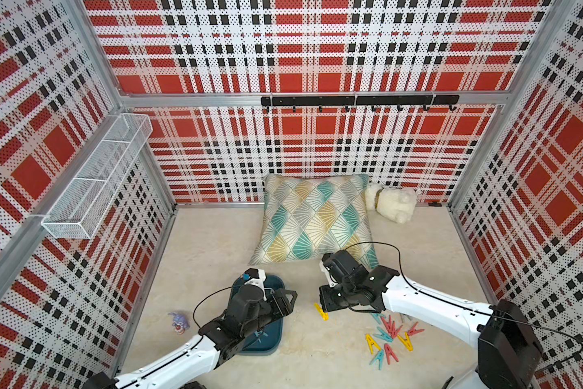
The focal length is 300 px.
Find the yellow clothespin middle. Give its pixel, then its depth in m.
(371, 344), 0.858 m
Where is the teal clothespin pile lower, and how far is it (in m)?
(382, 335), 0.881 m
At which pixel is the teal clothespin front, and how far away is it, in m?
(379, 356), 0.832 m
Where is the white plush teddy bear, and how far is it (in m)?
(391, 205), 1.130 m
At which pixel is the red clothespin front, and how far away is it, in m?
(389, 353), 0.842 m
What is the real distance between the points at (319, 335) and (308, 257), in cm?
24.0
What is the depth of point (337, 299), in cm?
72.4
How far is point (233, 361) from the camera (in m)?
0.839
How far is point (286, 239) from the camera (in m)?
0.951
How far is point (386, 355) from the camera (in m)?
0.848
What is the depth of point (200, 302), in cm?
72.2
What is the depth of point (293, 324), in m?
0.906
